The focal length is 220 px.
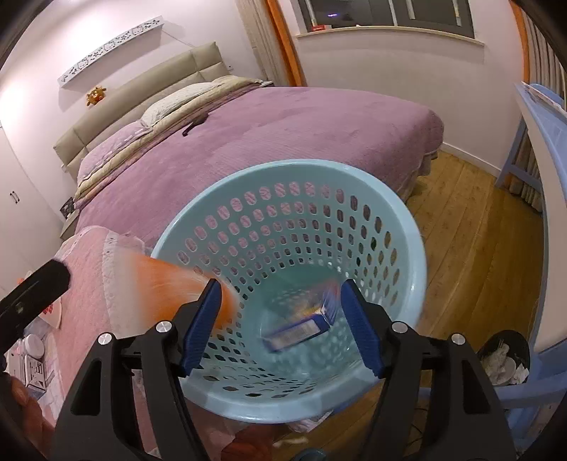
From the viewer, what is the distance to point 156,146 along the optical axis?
1.212m

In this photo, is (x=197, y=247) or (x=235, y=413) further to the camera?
(x=197, y=247)

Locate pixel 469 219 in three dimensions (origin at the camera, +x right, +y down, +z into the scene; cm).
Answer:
(97.2, -5.7, 83.0)

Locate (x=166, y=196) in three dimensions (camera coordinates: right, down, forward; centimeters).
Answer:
(-39.6, -11.3, 66.2)

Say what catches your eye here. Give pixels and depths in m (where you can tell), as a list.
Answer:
- light blue perforated basket (400, 227): 0.164 m
- wooden floor (471, 266)
- blue packet (301, 330)

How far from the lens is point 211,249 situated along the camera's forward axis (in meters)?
0.283

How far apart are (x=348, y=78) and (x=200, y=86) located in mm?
1221

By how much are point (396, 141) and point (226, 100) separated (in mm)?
1326

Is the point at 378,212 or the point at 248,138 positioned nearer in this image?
the point at 378,212

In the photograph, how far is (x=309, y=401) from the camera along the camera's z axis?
0.301 feet

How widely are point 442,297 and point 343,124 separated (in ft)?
2.460

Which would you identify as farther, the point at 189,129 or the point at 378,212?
the point at 189,129

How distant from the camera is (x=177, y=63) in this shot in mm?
1425

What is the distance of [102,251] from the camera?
0.224 metres

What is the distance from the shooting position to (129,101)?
1.330 metres

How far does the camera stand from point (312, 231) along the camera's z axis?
308 millimetres

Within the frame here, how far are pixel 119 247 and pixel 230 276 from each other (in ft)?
0.556

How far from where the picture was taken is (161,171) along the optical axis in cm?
83.8
